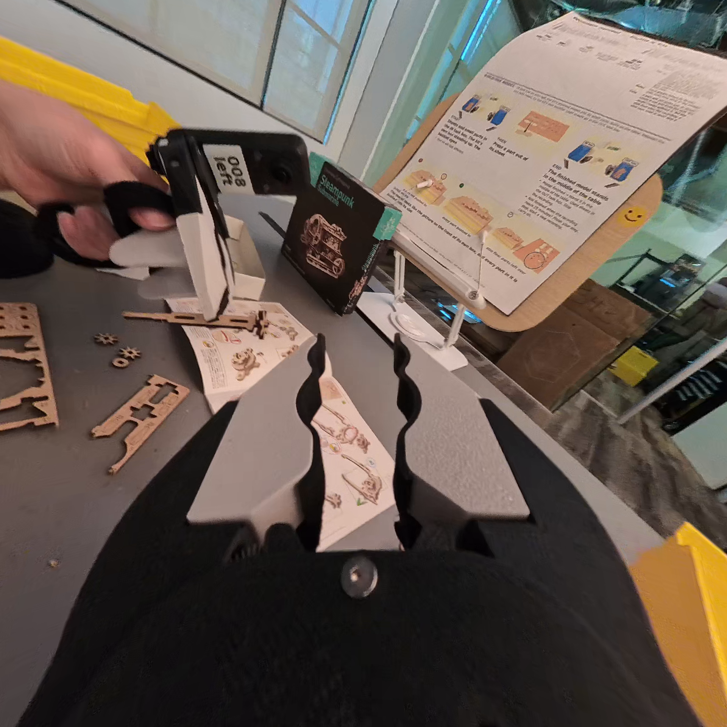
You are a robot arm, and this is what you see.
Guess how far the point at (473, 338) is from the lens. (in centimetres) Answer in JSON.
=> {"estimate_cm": 294.8}
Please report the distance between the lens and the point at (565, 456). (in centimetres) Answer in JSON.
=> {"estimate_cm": 48.5}
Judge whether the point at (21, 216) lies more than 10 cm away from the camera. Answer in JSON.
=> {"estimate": true}
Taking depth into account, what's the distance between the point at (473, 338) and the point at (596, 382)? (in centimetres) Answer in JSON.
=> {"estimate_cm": 230.3}
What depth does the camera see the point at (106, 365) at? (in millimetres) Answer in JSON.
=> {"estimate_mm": 242}
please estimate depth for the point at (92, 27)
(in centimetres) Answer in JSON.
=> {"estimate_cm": 176.6}
